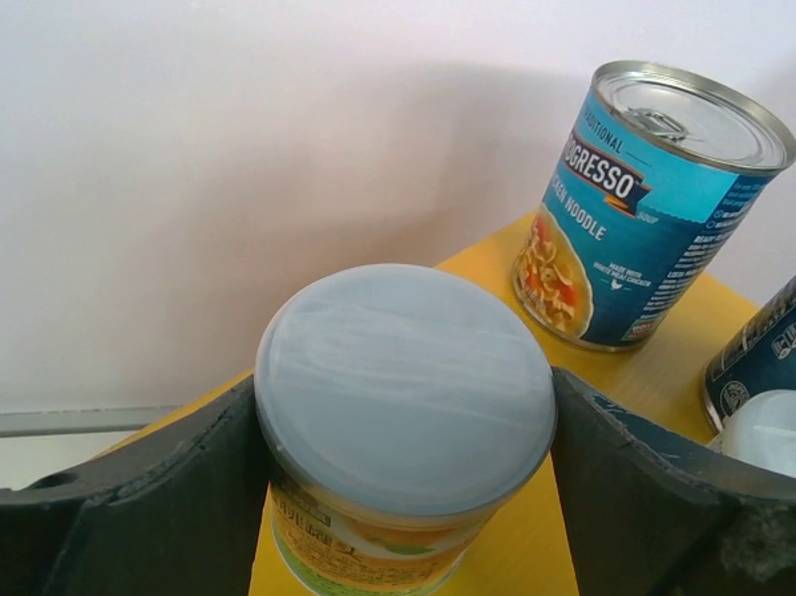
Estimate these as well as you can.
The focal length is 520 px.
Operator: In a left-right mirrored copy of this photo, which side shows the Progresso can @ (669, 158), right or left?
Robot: left
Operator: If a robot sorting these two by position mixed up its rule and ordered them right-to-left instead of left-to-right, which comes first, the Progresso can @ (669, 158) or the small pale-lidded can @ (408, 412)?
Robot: the Progresso can
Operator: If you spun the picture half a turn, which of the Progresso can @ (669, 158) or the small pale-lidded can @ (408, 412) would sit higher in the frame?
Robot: the small pale-lidded can
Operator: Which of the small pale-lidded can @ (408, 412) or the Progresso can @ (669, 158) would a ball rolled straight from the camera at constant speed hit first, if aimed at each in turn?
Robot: the small pale-lidded can
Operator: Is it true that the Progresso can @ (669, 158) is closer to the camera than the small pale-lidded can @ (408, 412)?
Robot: no
